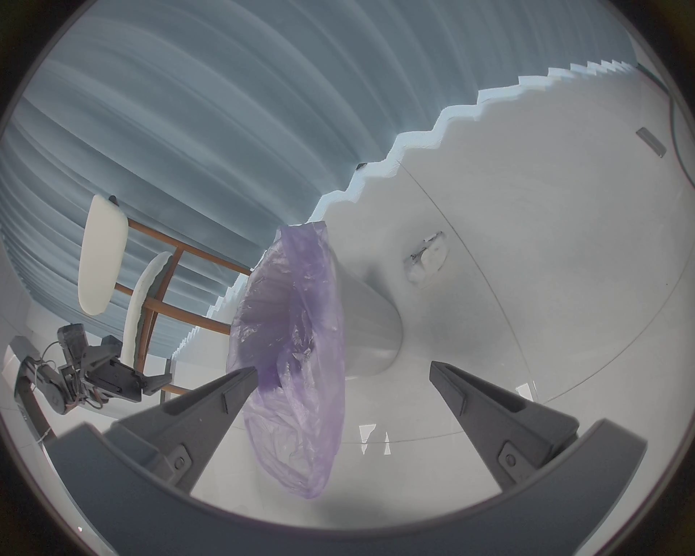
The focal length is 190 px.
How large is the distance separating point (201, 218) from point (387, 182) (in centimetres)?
72.2

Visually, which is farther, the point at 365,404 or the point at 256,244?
the point at 256,244

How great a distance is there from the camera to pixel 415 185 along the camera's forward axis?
45.6cm

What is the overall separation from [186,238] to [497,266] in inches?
40.54

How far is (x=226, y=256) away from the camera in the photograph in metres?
0.777

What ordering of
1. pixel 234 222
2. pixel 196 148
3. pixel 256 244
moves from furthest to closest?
pixel 256 244, pixel 234 222, pixel 196 148

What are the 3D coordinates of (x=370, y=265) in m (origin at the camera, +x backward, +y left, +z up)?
(-0.466, -0.061, 0.034)

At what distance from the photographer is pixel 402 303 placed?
1.240 feet

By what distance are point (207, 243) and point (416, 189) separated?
0.842m

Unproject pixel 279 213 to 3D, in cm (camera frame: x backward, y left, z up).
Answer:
(-70.7, 27.2, 26.6)

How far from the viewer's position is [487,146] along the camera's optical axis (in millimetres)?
345

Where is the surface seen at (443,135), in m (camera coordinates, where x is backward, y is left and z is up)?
(-0.449, -0.300, 0.443)

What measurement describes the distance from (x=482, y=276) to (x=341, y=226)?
1.425 ft

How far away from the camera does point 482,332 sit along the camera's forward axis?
0.261 meters

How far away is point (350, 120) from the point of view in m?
0.468

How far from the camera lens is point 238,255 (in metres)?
0.799

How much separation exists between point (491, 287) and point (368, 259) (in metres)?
0.289

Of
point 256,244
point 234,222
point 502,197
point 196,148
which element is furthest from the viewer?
point 256,244

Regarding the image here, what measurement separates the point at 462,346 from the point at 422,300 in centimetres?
11.5

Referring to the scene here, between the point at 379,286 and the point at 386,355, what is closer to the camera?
the point at 386,355

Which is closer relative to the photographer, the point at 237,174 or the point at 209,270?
the point at 237,174

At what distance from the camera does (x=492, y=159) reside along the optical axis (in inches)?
12.98

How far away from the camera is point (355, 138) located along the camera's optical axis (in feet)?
1.762
